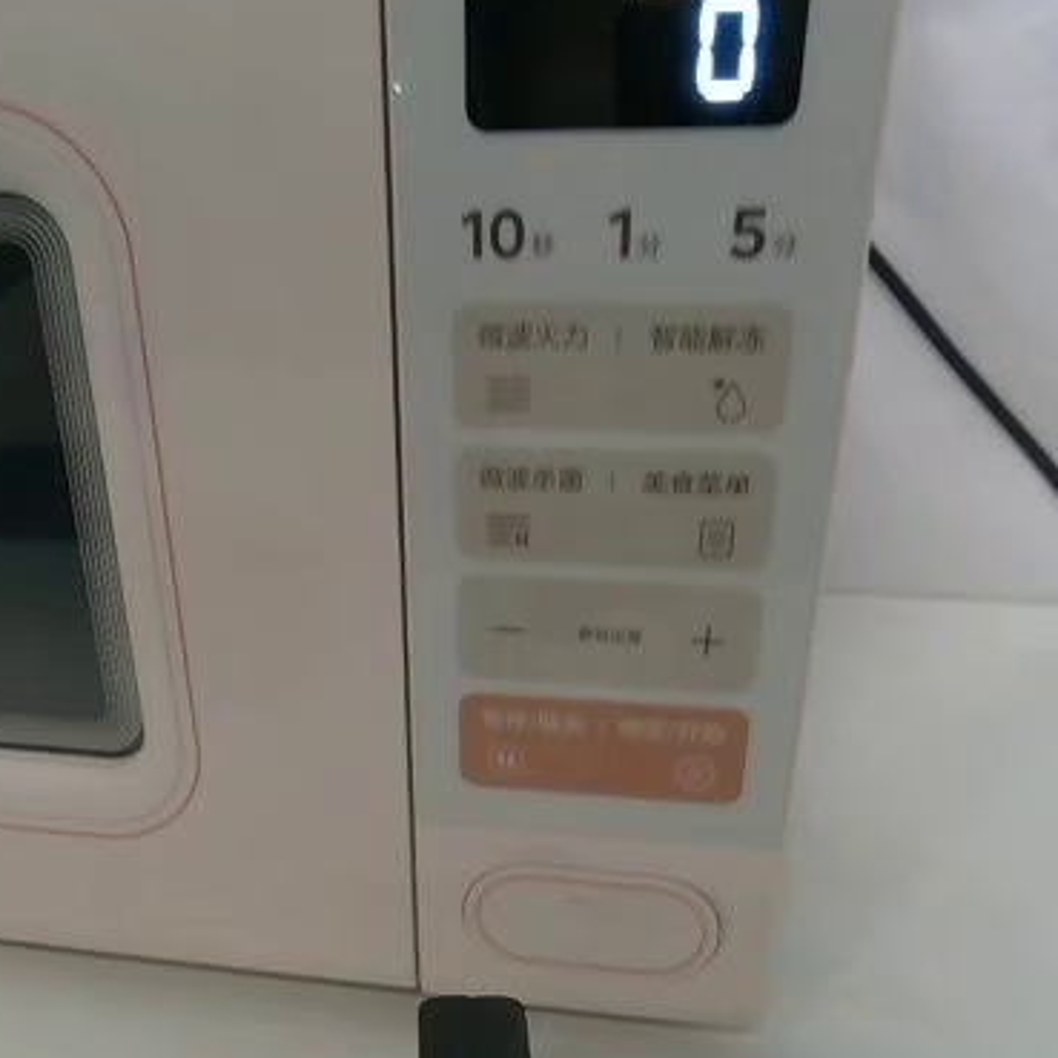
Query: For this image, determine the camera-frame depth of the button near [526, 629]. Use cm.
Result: Looks like 22.8 cm.
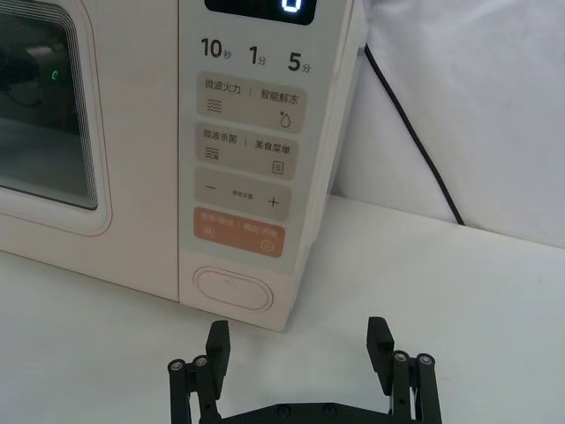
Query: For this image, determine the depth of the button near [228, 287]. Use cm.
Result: Looks like 24.1 cm.
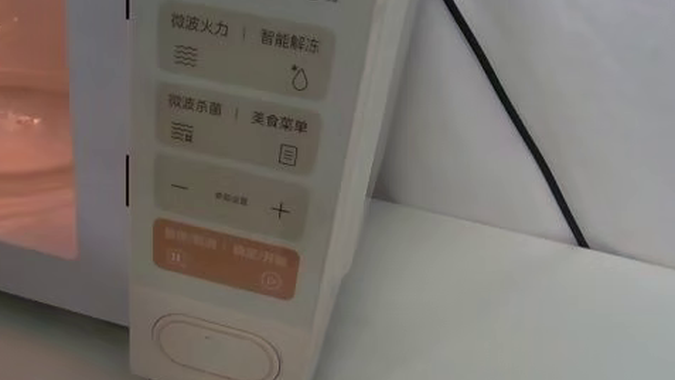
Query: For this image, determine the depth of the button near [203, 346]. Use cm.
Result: Looks like 24.2 cm.
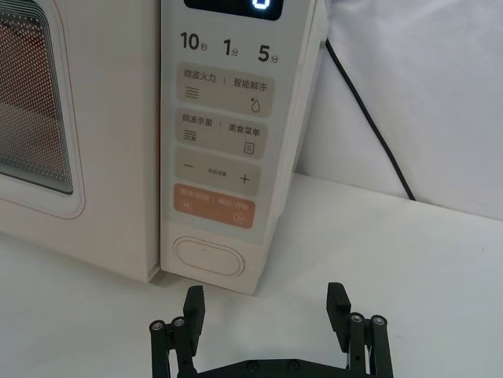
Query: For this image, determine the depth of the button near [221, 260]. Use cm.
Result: Looks like 23.9 cm.
